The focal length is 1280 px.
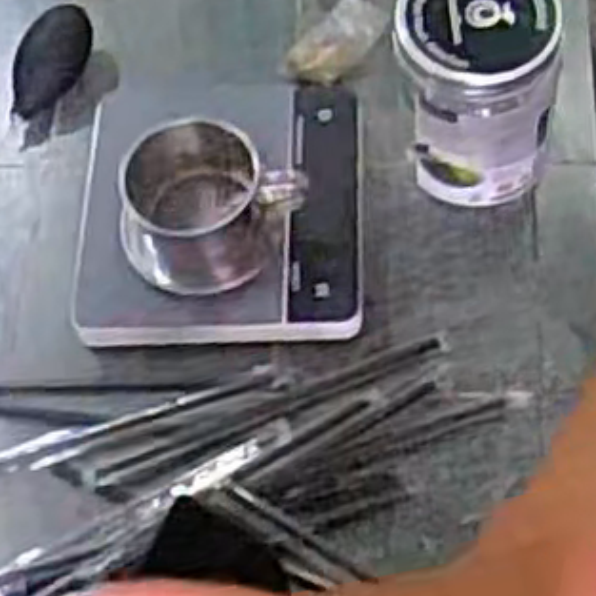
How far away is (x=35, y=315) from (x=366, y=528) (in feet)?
0.754

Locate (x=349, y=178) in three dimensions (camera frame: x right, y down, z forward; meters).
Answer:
(0.031, -0.071, 0.761)

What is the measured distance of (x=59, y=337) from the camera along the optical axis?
2.443ft

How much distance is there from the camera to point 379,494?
68.5cm

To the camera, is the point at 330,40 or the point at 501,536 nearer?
the point at 501,536

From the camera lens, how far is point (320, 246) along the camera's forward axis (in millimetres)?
735

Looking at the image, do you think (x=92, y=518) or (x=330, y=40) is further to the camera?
(x=330, y=40)

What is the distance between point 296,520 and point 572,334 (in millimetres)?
194

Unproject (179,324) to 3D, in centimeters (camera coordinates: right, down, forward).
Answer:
(-6.5, 1.4, 72.1)

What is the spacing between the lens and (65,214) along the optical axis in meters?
0.786

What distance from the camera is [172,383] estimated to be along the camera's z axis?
72.4 cm

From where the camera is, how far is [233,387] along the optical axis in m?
0.716

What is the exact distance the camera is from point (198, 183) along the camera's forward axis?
74.1 cm

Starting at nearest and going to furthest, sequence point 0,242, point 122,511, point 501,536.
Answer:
point 501,536
point 122,511
point 0,242

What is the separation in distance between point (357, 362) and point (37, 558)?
7.70 inches

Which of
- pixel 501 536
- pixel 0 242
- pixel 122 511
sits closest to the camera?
pixel 501 536

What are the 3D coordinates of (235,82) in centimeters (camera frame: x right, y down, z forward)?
(-3.9, -13.3, 79.2)

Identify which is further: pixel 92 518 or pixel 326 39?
pixel 326 39

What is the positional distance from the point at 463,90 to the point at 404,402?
174mm

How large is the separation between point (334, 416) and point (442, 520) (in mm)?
80

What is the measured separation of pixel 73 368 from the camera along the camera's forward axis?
736 mm

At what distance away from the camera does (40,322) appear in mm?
752

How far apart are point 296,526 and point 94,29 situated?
361mm
